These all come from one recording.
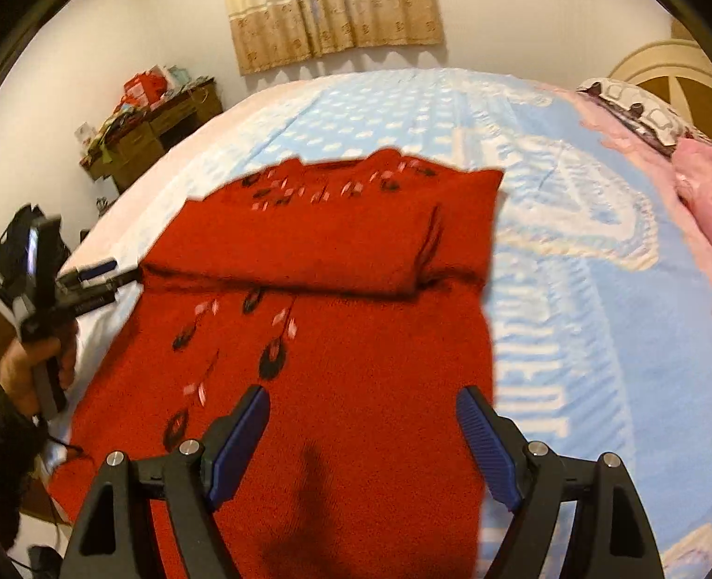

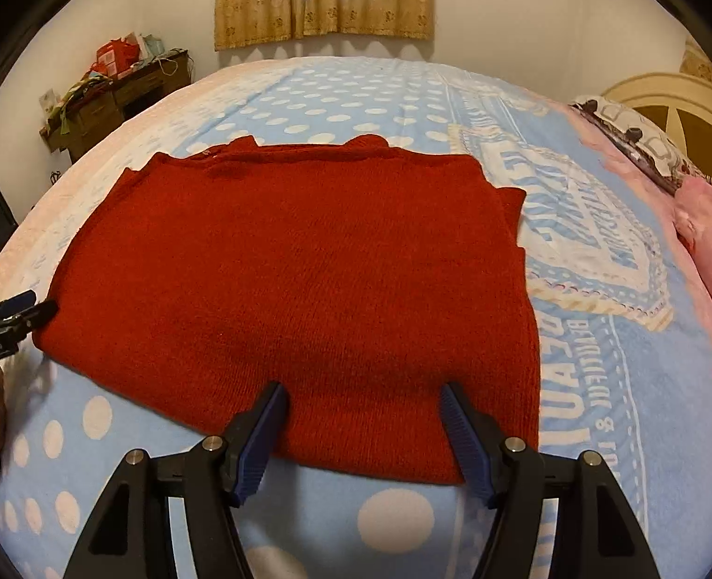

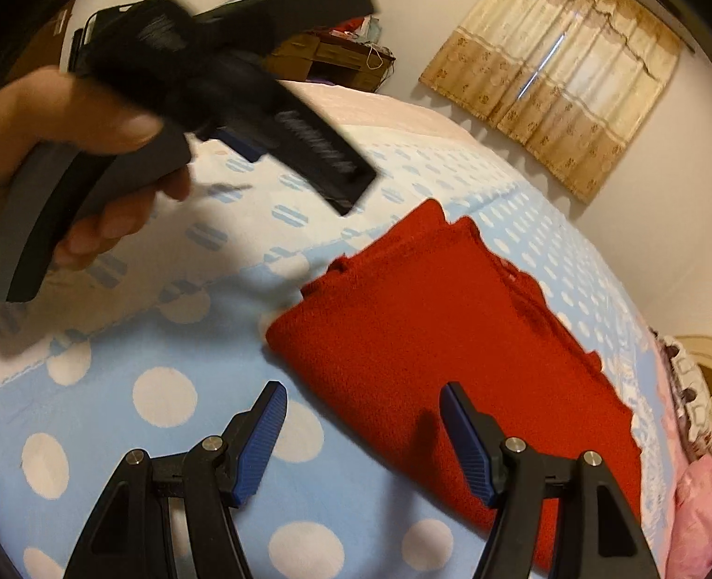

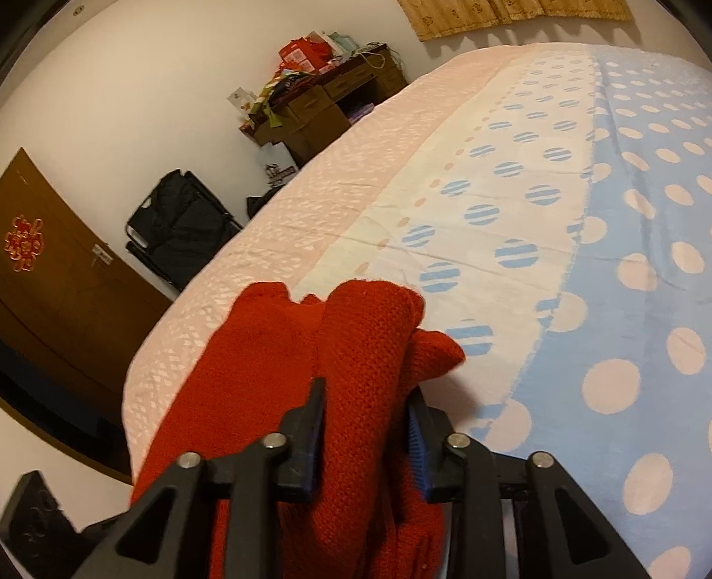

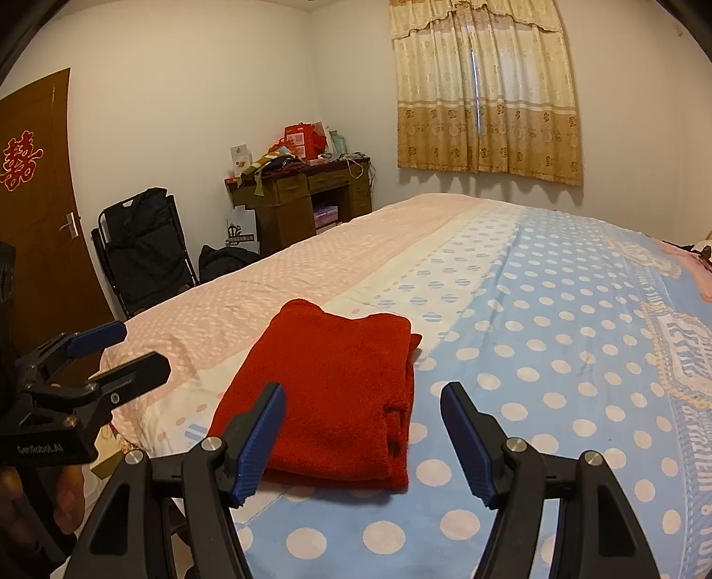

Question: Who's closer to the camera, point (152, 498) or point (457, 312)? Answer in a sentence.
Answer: In the comparison between point (152, 498) and point (457, 312), the closer to the camera is point (152, 498).

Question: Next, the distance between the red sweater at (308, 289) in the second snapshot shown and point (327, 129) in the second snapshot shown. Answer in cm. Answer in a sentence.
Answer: Point (327, 129) in the second snapshot shown lies at a distance from the red sweater at (308, 289) in the second snapshot shown of about 26.4cm.

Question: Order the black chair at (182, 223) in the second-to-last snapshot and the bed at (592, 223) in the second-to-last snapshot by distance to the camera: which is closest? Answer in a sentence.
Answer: When the black chair at (182, 223) in the second-to-last snapshot and the bed at (592, 223) in the second-to-last snapshot are compared by distance to the camera, the closer is the bed.

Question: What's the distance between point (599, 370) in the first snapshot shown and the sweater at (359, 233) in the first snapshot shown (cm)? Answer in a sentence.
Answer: As the crow flies, point (599, 370) in the first snapshot shown to the sweater at (359, 233) in the first snapshot shown is 21.5cm.

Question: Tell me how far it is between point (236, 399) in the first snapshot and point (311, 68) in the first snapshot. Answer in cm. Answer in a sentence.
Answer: In the real scene, point (236, 399) in the first snapshot and point (311, 68) in the first snapshot are separated by 227.9cm, point to point.

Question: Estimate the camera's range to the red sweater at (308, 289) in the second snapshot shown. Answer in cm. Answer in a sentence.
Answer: The distance from the camera to the red sweater at (308, 289) in the second snapshot shown is 14.1cm.

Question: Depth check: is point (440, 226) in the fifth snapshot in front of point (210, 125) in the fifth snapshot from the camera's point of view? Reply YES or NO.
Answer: YES

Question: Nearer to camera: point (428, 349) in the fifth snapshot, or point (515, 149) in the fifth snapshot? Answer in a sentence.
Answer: Comparing point (428, 349) in the fifth snapshot with point (515, 149) in the fifth snapshot, the nearer to the camera is point (428, 349) in the fifth snapshot.

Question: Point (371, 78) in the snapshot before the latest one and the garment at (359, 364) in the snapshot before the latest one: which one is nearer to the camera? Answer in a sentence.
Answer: Between point (371, 78) in the snapshot before the latest one and the garment at (359, 364) in the snapshot before the latest one, the one more in the foreground is the garment at (359, 364) in the snapshot before the latest one.

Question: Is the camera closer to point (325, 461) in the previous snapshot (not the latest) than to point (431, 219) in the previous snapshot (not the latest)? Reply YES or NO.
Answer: YES

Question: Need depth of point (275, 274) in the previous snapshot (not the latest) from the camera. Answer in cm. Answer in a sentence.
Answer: Along the camera's viewing axis, point (275, 274) in the previous snapshot (not the latest) is 30.3cm out.

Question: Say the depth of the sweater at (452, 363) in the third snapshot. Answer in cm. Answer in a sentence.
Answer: Along the camera's viewing axis, the sweater at (452, 363) in the third snapshot is 16.0cm out.

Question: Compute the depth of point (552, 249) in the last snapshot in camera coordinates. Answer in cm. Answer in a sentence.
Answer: The photo places point (552, 249) in the last snapshot at a depth of 64.9cm.

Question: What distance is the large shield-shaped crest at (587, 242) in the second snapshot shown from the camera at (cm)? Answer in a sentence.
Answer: The large shield-shaped crest at (587, 242) in the second snapshot shown sits 20.3cm from the camera.

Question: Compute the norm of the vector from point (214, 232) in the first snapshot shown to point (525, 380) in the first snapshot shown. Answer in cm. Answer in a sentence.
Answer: The actual distance between point (214, 232) in the first snapshot shown and point (525, 380) in the first snapshot shown is close to 32.5cm.

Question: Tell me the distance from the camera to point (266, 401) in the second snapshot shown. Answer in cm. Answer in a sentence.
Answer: Point (266, 401) in the second snapshot shown lies at roughly 9.4cm from the camera.

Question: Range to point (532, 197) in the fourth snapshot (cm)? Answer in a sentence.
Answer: The z-distance from the camera to point (532, 197) in the fourth snapshot is 18.3cm.

